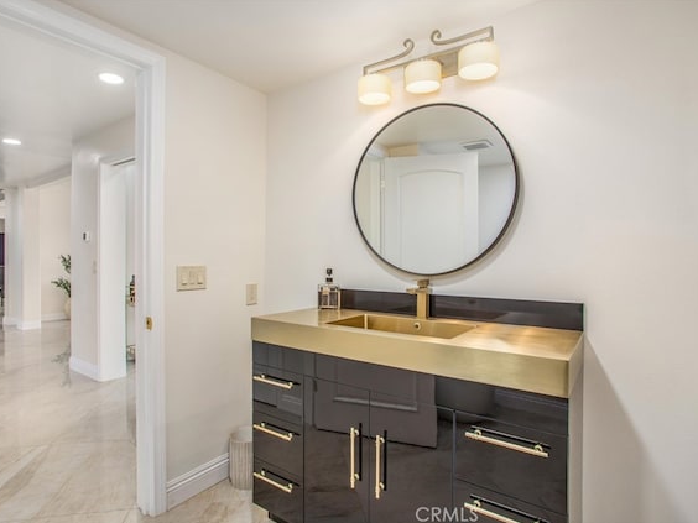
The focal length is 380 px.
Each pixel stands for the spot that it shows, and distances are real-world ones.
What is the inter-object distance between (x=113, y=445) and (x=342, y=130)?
245 cm

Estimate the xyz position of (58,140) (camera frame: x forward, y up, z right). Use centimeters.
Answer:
(367, 121, -289)

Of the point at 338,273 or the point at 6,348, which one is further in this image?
the point at 6,348

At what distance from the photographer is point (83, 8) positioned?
4.86ft

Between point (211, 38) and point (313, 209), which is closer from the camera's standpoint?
point (211, 38)

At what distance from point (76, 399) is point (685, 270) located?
13.3ft

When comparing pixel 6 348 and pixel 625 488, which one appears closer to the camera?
pixel 625 488

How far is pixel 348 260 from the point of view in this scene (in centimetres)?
202

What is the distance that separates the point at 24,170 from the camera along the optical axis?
5004mm

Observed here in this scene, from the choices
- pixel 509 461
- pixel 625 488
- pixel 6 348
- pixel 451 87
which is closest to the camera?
pixel 509 461

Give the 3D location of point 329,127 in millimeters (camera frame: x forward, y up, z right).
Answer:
(2074, 735, -107)

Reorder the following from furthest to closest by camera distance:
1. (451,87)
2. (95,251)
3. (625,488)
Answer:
(95,251), (451,87), (625,488)

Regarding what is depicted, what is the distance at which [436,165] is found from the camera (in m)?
1.77

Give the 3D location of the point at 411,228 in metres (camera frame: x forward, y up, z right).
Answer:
(1.83, 0.16, 0.30)

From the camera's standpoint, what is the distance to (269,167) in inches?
91.9

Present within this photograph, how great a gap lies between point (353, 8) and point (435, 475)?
1.74m

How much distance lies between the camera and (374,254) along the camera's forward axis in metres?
1.93

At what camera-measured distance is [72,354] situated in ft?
13.0

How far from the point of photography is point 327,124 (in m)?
2.08

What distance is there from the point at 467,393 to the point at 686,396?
756 mm

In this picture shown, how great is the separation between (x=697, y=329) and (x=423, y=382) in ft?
2.95

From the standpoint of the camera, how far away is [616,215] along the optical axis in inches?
54.1

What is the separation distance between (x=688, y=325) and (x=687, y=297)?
0.30 ft
